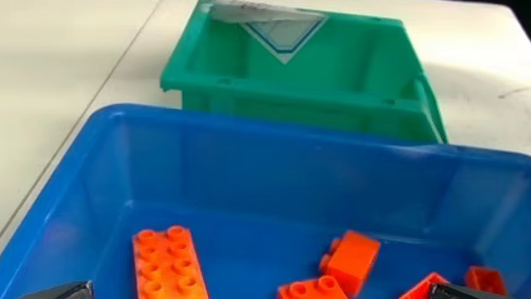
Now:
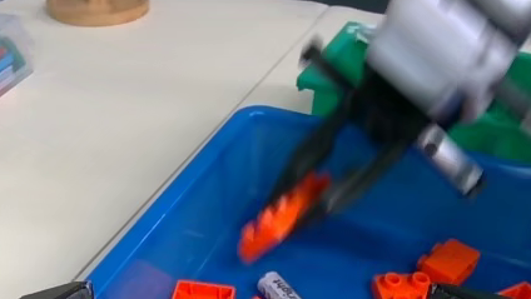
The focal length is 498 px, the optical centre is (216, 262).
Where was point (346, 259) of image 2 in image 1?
[244, 270]
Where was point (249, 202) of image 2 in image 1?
[124, 215]
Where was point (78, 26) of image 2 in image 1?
out of view
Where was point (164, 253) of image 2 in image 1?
out of view
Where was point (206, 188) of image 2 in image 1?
[68, 219]
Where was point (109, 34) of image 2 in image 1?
out of view
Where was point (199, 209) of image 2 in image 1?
[64, 246]
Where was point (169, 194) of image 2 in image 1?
[20, 241]
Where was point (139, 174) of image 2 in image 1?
out of view
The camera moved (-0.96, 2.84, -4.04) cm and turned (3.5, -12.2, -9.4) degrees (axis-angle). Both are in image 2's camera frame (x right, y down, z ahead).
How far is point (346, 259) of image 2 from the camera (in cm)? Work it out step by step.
Match in image 1: (244, 270)
Lens distortion: small
Without the rotation = (244, 270) rotated by (-3.5, 12.2, 9.4) degrees = (349, 315)
Shift in y = 315 - 259 = 56 px
Pixels from centre = 315 - 262 = 53 px
Depth = (focal length × move down - pixels from centre × move ahead) / shift = (498 × 2.84 - 53 × (-4.04)) / 56 = (1414.32 - (-214.12)) / 56 = 1628.44 / 56 = 29.1 cm
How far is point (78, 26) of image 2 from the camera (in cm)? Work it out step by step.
Match in image 1: out of view, so can't triangulate
Depth ≈ 59.5 cm
